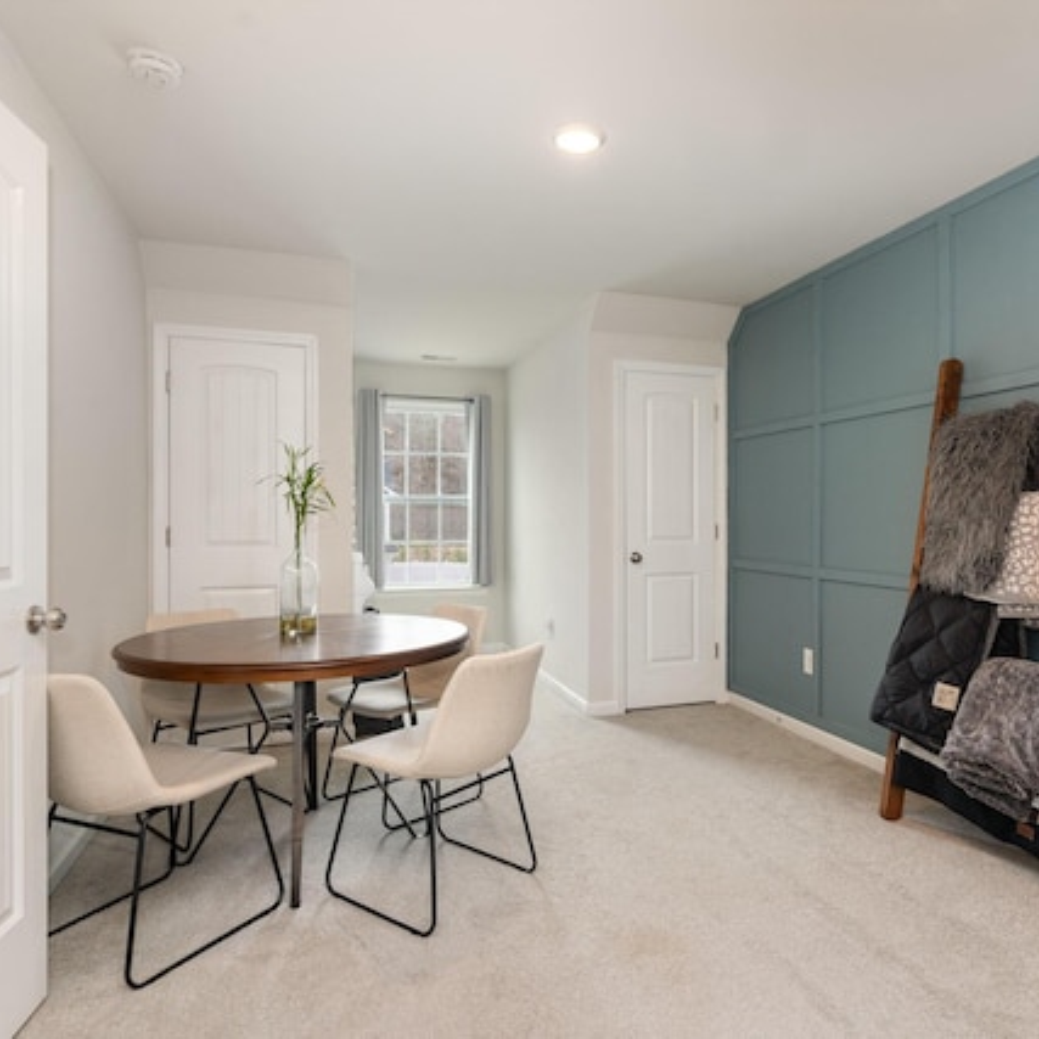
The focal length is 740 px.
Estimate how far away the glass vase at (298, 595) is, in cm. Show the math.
Edges: (299, 550), (297, 640)
True span ≈ 30.1 cm
Span in pixels = √((299 - 297)² + (640 - 550)²) = 90 px
Depth = focal length × true span / span in pixels = 740 × 30.1 / 90 = 247.5 cm
